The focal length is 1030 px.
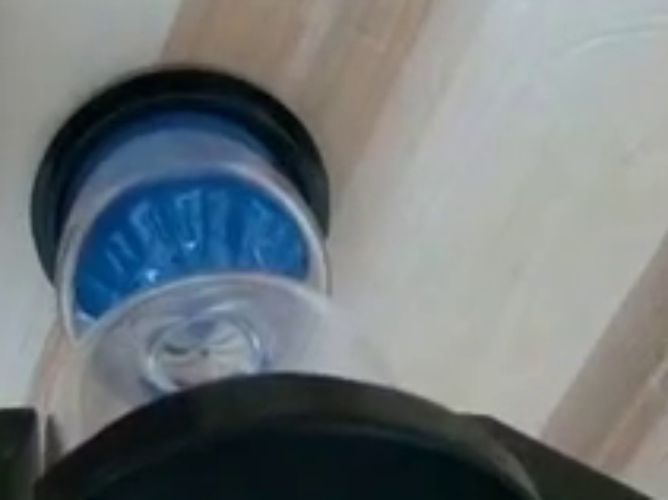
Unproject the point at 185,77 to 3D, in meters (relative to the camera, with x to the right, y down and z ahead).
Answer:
(-0.023, -0.026, 0.155)

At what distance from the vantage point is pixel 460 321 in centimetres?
18.2

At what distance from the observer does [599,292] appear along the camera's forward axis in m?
0.185

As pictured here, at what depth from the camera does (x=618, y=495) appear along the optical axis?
0.298 feet

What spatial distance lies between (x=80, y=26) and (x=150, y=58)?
0.011 m

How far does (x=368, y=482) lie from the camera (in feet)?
0.232

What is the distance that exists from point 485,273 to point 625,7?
0.046m

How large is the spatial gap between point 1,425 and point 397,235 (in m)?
0.089

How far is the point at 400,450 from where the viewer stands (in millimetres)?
70

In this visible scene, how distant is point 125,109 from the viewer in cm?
15.3

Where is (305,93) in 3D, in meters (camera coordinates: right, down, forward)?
(-0.005, -0.024, 0.161)

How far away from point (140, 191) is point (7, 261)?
4.1 centimetres

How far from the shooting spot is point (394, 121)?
0.166m

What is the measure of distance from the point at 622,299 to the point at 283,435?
12.9 cm

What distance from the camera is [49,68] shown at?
15.1 cm

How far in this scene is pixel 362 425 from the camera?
0.069 m

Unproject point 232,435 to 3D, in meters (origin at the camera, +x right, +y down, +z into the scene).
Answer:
(-0.007, 0.012, 0.067)
